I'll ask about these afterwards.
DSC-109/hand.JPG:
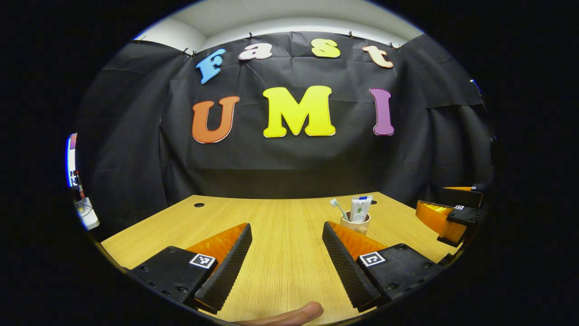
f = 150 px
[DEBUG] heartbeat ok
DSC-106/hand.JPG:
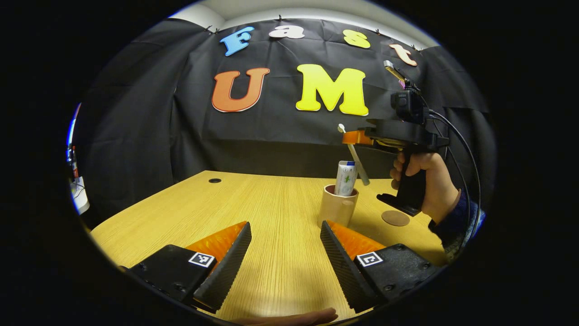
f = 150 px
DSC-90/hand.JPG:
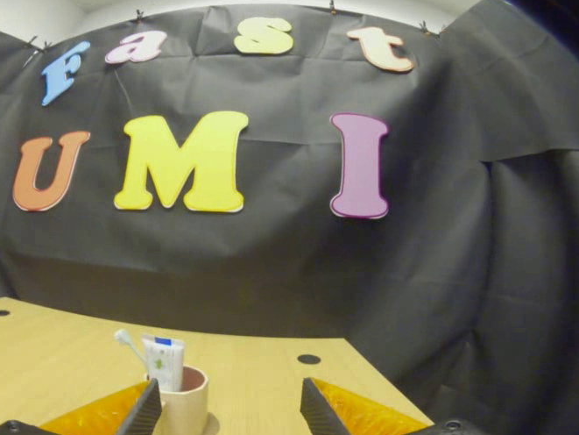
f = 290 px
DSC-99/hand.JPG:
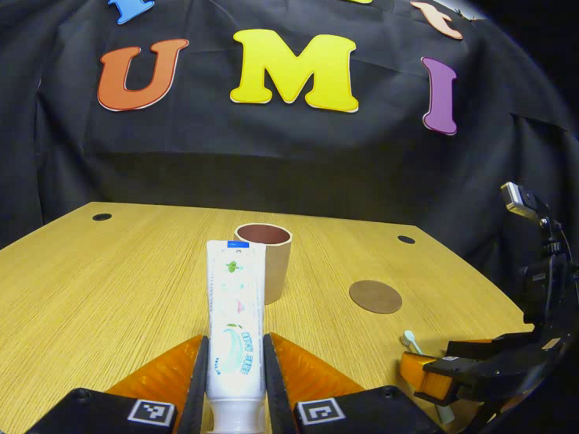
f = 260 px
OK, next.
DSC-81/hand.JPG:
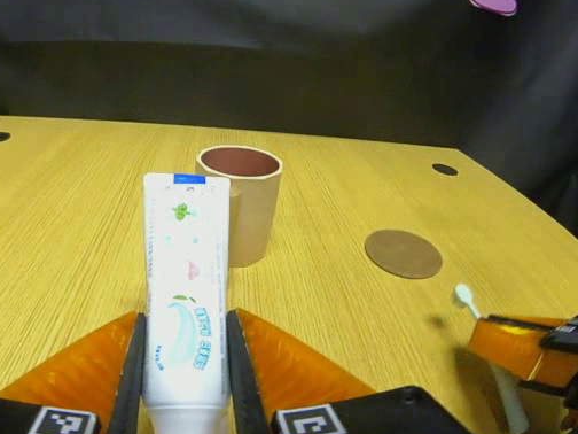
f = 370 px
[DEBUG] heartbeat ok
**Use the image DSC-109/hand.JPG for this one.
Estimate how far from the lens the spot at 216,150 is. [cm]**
57.6 cm

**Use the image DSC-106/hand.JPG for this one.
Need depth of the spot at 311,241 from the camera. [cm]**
23.0 cm

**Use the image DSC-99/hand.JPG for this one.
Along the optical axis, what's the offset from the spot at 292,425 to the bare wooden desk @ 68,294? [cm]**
16.8 cm

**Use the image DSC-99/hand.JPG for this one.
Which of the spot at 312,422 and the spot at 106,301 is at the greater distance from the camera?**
the spot at 106,301

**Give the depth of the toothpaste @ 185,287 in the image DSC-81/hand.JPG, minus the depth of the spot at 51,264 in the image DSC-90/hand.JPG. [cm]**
-48.1 cm

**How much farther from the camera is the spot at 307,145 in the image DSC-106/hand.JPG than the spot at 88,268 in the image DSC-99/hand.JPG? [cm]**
30.6 cm

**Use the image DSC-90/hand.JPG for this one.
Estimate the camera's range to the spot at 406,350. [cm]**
64.6 cm

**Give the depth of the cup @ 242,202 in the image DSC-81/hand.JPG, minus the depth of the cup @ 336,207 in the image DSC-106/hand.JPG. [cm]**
3.9 cm

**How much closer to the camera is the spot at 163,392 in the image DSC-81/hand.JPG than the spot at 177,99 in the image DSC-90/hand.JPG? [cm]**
61.0 cm

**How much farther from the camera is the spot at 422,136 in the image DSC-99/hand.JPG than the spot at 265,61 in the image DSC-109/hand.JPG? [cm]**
12.3 cm

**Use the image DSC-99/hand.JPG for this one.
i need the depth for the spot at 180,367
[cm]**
9.1 cm

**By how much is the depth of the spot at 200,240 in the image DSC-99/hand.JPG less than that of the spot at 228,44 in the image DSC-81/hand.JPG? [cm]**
7.3 cm

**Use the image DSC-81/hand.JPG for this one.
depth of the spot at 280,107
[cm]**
63.8 cm

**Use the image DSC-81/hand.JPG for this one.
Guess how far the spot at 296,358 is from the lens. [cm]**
11.9 cm

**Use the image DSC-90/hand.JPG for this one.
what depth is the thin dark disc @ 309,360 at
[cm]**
53.6 cm

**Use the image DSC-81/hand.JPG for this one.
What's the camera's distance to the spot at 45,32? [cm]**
46.3 cm

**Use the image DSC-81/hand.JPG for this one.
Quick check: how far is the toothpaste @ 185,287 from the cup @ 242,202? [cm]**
16.8 cm

